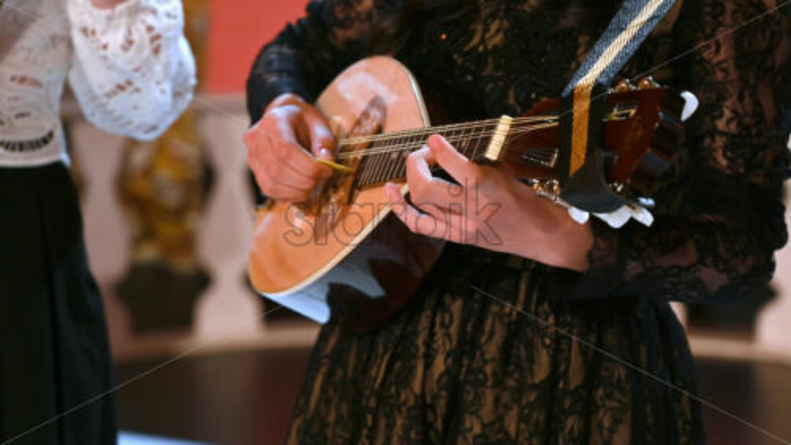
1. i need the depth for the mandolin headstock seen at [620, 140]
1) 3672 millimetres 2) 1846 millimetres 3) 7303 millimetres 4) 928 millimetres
4
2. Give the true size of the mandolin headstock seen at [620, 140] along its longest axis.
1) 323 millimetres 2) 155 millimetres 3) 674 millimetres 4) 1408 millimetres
2
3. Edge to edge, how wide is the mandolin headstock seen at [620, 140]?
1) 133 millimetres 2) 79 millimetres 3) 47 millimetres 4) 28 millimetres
2
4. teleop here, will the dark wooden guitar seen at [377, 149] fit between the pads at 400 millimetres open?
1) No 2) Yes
2
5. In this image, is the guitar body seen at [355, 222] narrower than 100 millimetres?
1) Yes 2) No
2
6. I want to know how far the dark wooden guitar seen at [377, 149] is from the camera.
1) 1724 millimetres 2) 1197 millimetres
2
